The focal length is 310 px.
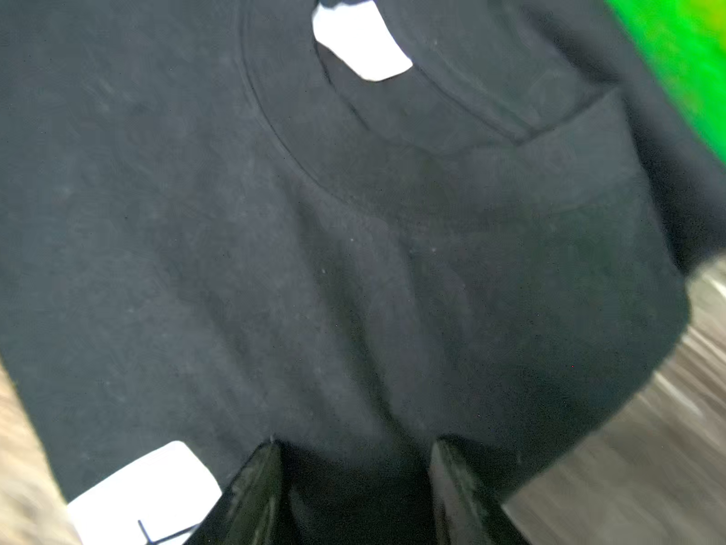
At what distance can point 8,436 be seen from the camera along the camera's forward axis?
9.7 centimetres

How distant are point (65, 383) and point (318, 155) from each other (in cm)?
11.4

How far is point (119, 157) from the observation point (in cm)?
11.0

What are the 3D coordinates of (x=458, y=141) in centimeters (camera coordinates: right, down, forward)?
(3.5, -4.5, 11.4)

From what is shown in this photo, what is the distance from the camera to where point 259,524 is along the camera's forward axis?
0.07 metres

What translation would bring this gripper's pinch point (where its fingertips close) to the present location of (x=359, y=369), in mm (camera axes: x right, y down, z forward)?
(2, -23, 4)

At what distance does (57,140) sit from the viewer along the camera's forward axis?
11.3cm

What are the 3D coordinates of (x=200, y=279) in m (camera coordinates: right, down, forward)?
(-0.056, 0.002, 0.102)

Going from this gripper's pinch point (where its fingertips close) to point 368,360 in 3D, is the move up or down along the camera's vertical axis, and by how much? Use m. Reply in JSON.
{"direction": "up", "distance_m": 0.026}

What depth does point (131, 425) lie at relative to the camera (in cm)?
9.6

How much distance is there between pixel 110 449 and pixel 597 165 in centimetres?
18.3

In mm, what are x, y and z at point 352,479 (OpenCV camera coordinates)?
(-3, 59, 92)

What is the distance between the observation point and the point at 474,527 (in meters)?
0.06

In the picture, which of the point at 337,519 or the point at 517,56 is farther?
the point at 517,56

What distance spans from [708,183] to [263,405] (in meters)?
0.16

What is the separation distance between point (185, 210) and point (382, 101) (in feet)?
0.27

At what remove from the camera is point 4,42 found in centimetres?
11.8

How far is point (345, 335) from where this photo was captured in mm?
100

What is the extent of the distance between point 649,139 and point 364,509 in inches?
5.78

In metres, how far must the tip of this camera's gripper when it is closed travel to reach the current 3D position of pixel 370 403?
0.01

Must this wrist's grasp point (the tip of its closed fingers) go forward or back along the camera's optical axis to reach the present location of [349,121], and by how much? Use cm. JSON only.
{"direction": "forward", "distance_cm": 2.0}

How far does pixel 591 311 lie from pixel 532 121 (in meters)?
0.06

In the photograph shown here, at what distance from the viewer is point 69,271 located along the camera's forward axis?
10.3cm
